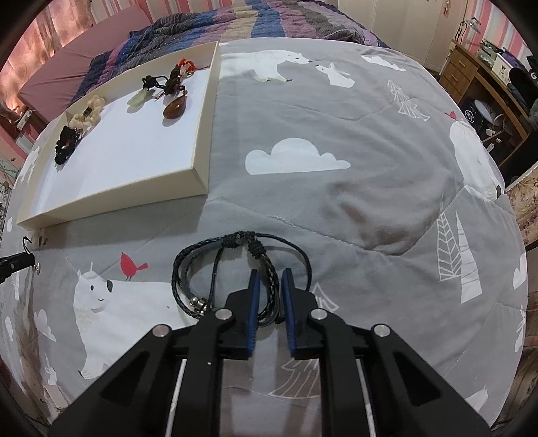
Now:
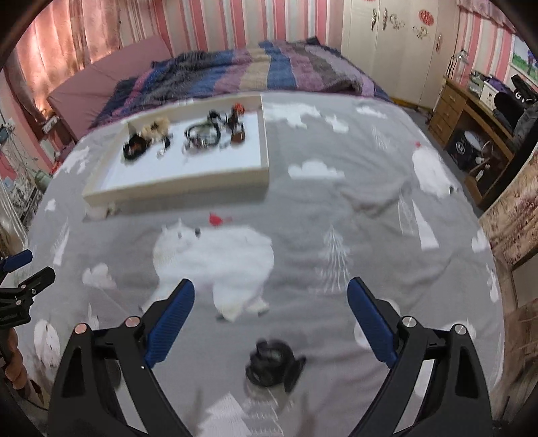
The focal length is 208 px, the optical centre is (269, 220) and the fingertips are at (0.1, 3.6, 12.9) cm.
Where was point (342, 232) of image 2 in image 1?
[338, 293]
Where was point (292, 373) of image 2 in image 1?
out of view
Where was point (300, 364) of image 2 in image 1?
out of view
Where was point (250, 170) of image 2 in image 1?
[169, 176]
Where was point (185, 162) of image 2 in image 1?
[107, 162]
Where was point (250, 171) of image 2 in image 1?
[169, 177]
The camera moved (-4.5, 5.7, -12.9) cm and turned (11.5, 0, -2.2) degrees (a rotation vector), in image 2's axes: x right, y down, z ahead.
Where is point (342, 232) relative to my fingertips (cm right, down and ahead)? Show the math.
Match in image 1: (338, 293)
Lens distortion: small
Corrected for the turn = (338, 293) rotated by (-11.5, 0, 2.2) degrees = (341, 347)
Parallax in y = 347 − 232 = 115 px
Pixels from centre = 347 − 220 = 127 px
Depth = (focal length × move down − pixels from centre × move ahead) / parallax = (208 × 5.7 − 127 × (-12.9)) / 115 = (1185.6 − (-1638.3)) / 115 = 2823.9 / 115 = 24.6 cm
Right of the camera ≈ 9.1 cm
Down from the camera ≈ 1.4 cm
From the fingertips = (right, down, depth) − fingertips = (9.1, 1.4, 24.6) − (0.1, 3.6, 12.9) = (9.0, -2.2, 11.7) cm
Would the fingertips close on that exact spot? no
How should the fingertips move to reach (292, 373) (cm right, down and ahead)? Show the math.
Match in image 1: out of view, so can't triangulate
Estimated depth ≈ 13.5 cm
Right of the camera ≈ 1.8 cm
Down from the camera ≈ 12.5 cm
From the fingertips = (right, down, depth) − fingertips = (1.8, 12.5, 13.5) − (0.1, 3.6, 12.9) = (1.7, 8.9, 0.6) cm
Would the fingertips close on that exact spot? no
